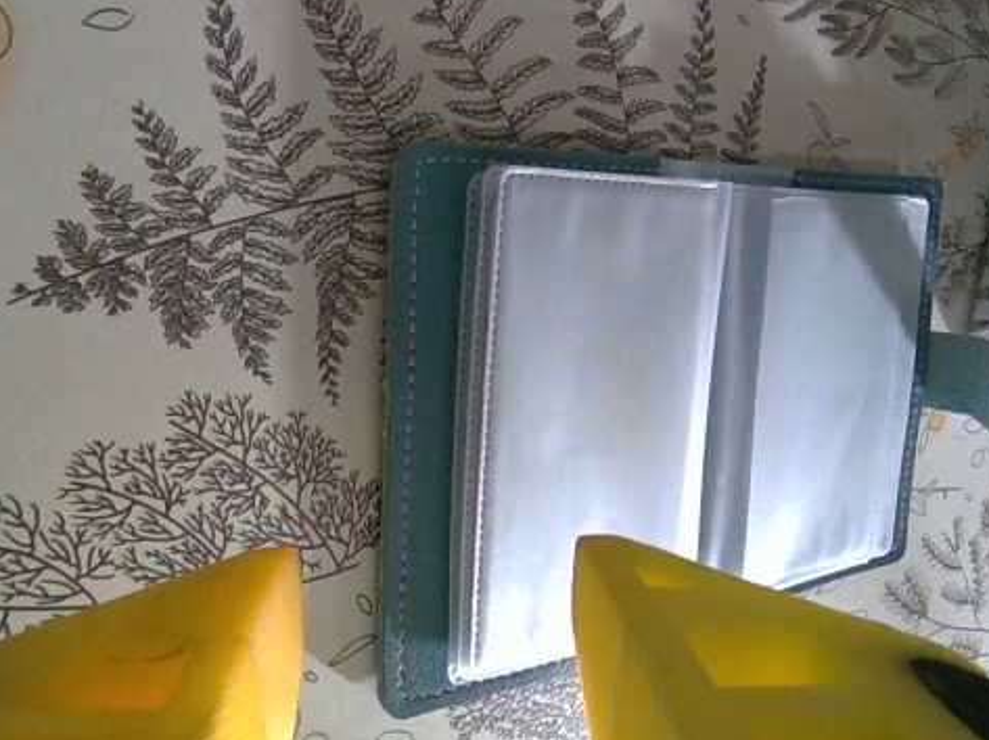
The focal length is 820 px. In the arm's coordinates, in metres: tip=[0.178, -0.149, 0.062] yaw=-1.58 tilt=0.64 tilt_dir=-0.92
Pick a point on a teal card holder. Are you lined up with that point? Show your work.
Teal card holder: at (967, 375)
Spot straight below the gripper: (285, 470)
Gap right in the picture ~ 0.167 m
Gap up in the picture ~ 0.002 m
Picture right, in the arm's axes = (cos(yaw), sin(yaw)) = (cos(-1.58), sin(-1.58)) = (-0.009, -1.000)
Picture up, in the arm's axes = (-sin(yaw), cos(yaw)) = (1.000, -0.009)
Move = gap right * picture right + gap up * picture up = 0.167 * (-0.009, -1.000) + 0.002 * (1.000, -0.009) = (0.000, -0.167) m
Target = tip + move = (0.178, -0.149) + (0.000, -0.167) = (0.178, -0.316) m
Distance to move = sqrt(0.000**2 + (-0.167)**2) = 0.167 m
Lined up (within 0.02 m)? 0.167 >= 0.02, so no
